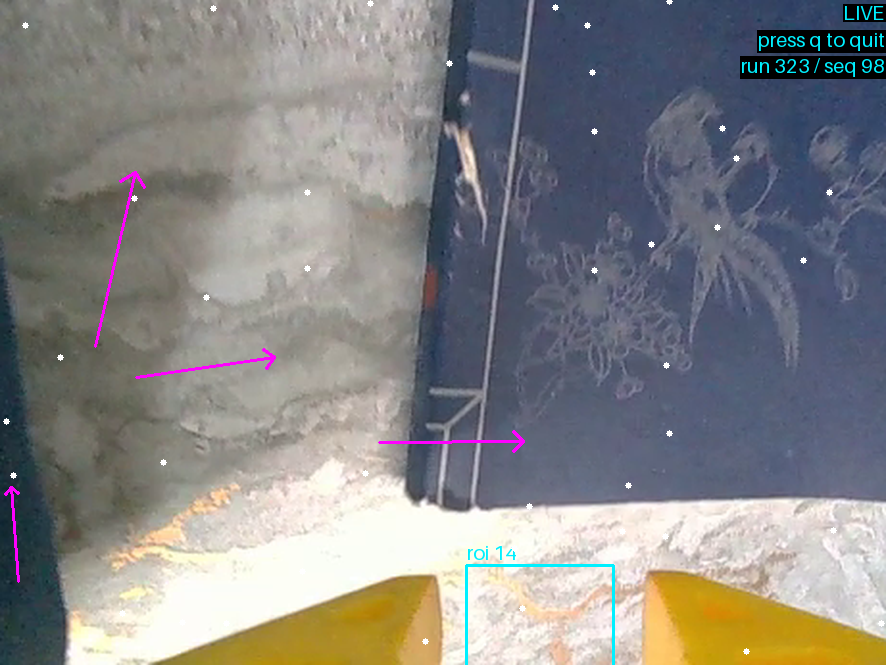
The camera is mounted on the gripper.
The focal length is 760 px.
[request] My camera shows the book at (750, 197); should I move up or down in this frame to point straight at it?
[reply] Up.
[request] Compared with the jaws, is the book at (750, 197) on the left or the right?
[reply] Right.
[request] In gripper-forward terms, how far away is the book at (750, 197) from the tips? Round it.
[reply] About 6 cm.
